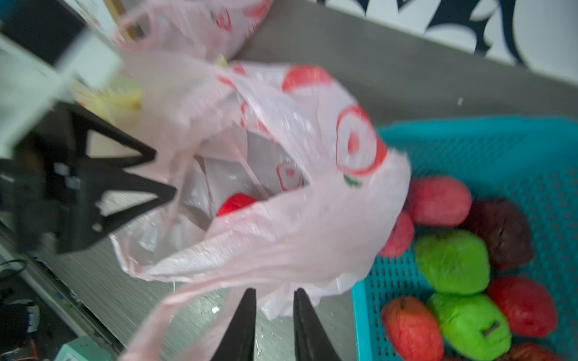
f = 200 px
1. Which edge of the apple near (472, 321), right or left as the camera sees it, should a person grab to hold it at the end farthest from the gripper?
right
2. If this photo were flipped vertically, which side would the apple be on, right or left?
right
